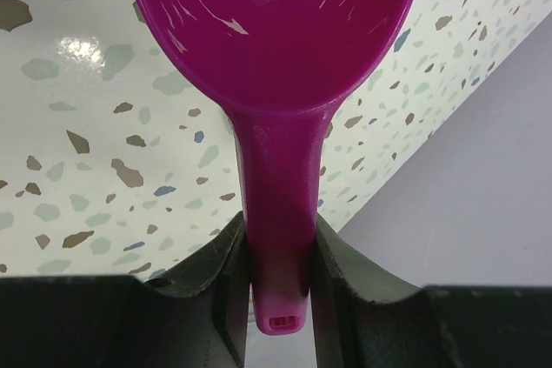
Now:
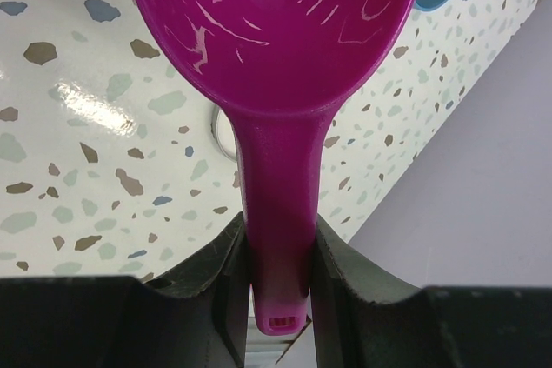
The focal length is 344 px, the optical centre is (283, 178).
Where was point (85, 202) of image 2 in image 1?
[74, 197]
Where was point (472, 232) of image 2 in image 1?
[479, 218]
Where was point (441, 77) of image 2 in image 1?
[475, 52]
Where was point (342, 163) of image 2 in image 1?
[360, 143]
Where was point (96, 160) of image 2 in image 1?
[87, 150]
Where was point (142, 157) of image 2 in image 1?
[143, 144]
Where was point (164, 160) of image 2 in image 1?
[170, 147]
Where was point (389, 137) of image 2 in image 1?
[411, 115]
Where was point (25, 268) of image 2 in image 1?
[3, 270]
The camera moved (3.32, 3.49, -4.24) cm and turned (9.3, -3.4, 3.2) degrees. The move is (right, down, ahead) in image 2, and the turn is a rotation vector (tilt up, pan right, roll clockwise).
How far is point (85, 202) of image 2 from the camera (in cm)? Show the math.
Same point in image 1: (74, 197)
Lens distortion: small
With the camera's turn undone = (74, 197) rotated by (-9.3, 3.4, -3.2) degrees = (99, 264)
Disparity in y = 264 − 202 = 62 px
Pixels from centre = 264 − 178 = 86 px
Depth = (focal length × move down − pixels from centre × move ahead) ÷ disparity = (344 × 3.49 − 86 × (-4.24)) ÷ 62 = (1200.56 − (-364.64)) ÷ 62 = 1565.2 ÷ 62 = 25.2 cm
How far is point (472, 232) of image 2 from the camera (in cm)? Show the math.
Same point in image 1: (479, 218)
Lens distortion: small
With the camera's turn undone = (479, 218) rotated by (-9.3, 3.4, -3.2) degrees = (517, 266)
Disparity in x = 517 − 472 = 45 px
Pixels from centre = 517 − 283 = 234 px
Depth = (focal length × move right − pixels from centre × move ahead) ÷ disparity = (344 × 3.32 − 234 × (-4.24)) ÷ 45 = (1142.08 − (-992.16)) ÷ 45 = 2134.24 ÷ 45 = 47.4 cm
